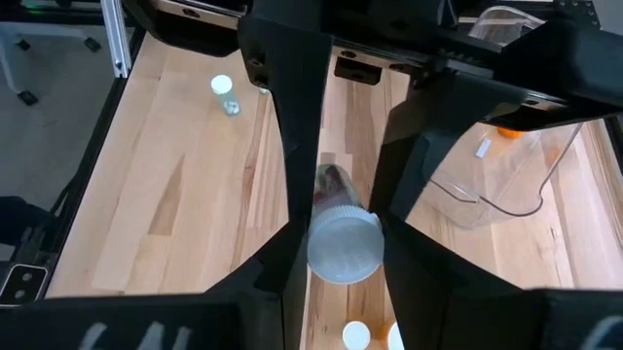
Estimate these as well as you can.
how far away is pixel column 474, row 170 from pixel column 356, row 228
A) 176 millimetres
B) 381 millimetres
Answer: B
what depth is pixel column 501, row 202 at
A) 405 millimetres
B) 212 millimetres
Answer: A
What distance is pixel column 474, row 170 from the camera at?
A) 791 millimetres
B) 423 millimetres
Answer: B
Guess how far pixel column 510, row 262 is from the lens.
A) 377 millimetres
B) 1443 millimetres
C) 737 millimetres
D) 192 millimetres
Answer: A
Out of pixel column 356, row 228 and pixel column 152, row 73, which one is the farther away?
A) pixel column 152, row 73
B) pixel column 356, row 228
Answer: A
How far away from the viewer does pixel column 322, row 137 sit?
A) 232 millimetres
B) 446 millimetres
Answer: B
